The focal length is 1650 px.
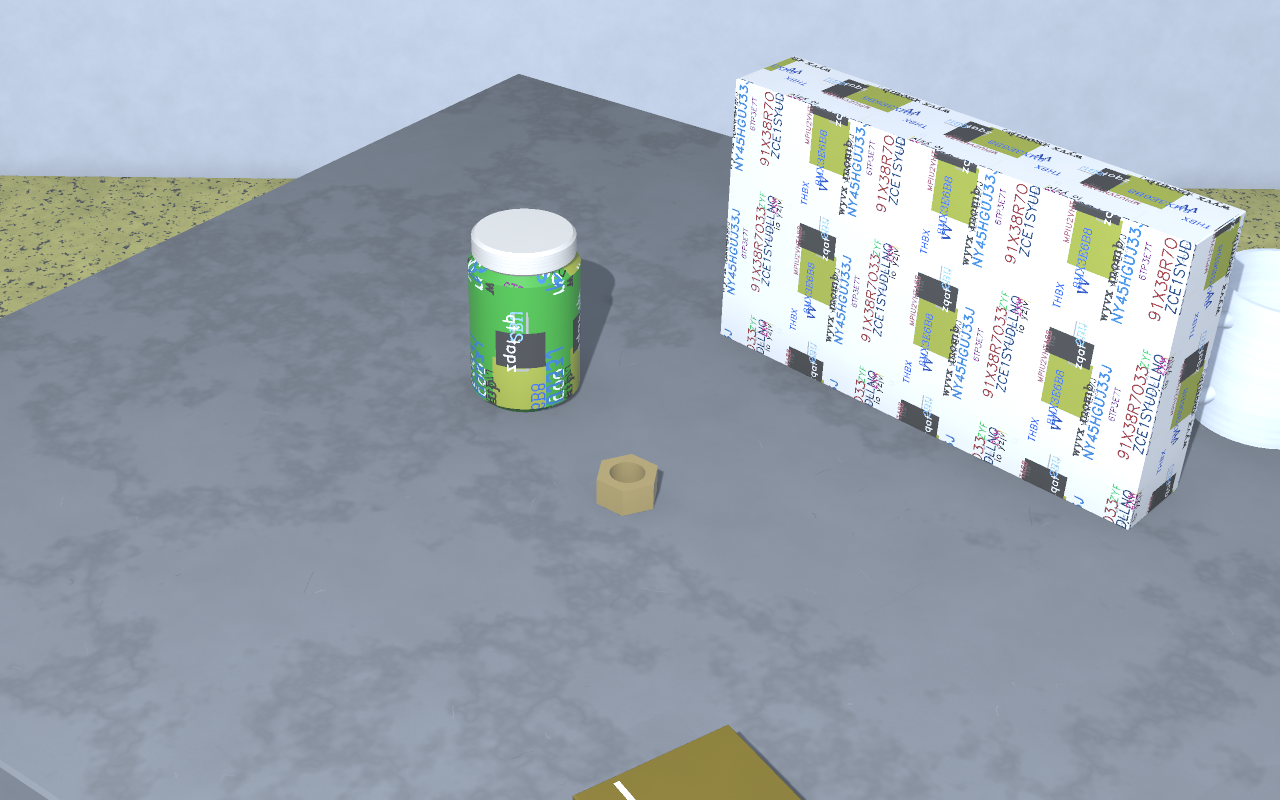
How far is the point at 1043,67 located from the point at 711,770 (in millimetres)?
2421

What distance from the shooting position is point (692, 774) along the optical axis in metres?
0.710

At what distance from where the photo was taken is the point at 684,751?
28.39 inches

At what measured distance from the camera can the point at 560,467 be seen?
0.953 meters

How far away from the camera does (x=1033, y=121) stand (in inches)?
116.76

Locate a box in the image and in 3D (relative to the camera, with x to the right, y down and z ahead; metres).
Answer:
(975,282), at (0.188, -0.066, 0.923)

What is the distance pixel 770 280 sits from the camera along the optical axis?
103.4 centimetres

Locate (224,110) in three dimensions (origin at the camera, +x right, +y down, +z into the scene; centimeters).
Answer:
(-73.4, -51.1, 290.6)

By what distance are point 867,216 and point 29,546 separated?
50.1 centimetres

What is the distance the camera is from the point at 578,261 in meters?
0.974

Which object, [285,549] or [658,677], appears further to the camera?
[285,549]

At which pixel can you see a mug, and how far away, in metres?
(1246,355), 0.967 metres

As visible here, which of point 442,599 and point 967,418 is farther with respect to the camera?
point 967,418

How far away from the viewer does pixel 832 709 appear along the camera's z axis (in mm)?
790

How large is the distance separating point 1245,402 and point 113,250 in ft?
7.076

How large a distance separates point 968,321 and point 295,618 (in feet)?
1.335

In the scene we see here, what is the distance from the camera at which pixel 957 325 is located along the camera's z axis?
0.944 meters

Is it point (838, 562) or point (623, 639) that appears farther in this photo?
point (838, 562)

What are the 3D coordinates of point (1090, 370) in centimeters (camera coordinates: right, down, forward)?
(24.4, -1.6, 89.2)
